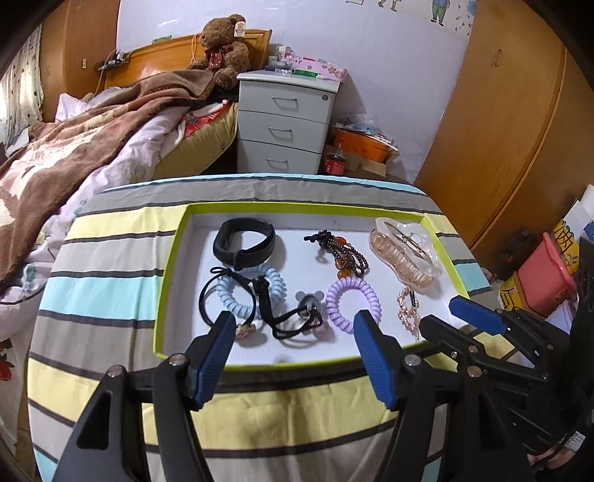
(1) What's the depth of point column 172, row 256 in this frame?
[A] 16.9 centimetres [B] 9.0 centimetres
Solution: A
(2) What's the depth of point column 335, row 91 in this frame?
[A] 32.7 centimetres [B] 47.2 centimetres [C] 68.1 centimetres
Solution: C
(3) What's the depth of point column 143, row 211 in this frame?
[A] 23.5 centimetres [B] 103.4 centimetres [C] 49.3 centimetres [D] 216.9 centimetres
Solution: A
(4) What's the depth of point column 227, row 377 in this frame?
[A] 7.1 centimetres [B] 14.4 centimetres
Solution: B
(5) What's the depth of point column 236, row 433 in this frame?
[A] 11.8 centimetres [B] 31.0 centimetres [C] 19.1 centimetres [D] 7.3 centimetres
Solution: A
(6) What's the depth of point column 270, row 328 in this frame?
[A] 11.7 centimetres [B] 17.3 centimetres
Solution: B
